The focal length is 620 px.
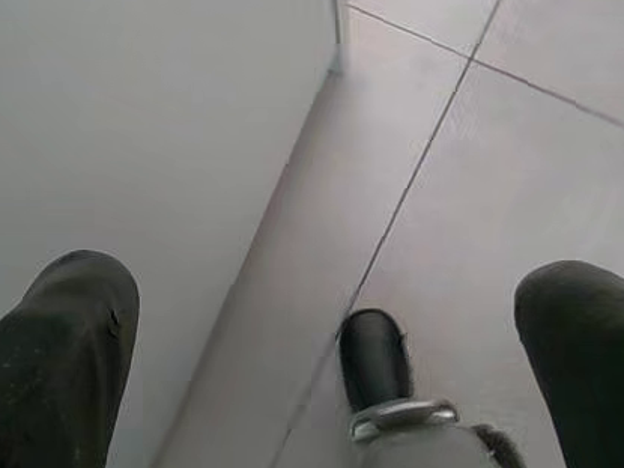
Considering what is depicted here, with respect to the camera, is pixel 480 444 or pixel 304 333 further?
pixel 304 333

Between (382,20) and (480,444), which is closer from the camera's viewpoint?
(480,444)

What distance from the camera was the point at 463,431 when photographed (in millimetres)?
298

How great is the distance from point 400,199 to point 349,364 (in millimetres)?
181

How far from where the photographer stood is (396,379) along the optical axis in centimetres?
62.2

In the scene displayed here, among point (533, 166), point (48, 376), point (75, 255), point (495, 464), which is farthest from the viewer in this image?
point (533, 166)

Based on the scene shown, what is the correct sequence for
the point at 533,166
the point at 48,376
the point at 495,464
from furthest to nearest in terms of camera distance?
the point at 533,166, the point at 495,464, the point at 48,376

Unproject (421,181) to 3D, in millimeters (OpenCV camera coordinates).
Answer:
(112, -53, 633)

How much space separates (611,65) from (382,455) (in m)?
0.505

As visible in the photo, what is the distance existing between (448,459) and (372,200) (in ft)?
1.326

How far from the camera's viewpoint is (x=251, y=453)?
65.2cm

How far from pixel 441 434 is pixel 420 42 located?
45.0cm

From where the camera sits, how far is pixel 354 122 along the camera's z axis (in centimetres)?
64.2

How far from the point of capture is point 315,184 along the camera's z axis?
64.9 cm

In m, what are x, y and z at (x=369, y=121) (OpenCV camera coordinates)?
(0.058, -0.116, 0.640)

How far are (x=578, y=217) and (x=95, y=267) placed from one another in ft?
1.991

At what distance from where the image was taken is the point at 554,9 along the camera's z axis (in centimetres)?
62.4

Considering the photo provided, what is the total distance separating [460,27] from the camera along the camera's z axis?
0.630 m

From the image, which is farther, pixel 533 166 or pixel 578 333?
pixel 533 166

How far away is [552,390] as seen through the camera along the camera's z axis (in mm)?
94

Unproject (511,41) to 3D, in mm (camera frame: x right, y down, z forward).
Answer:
(200, -192, 626)

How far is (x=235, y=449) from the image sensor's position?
65.3 cm

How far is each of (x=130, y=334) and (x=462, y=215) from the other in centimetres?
57.1
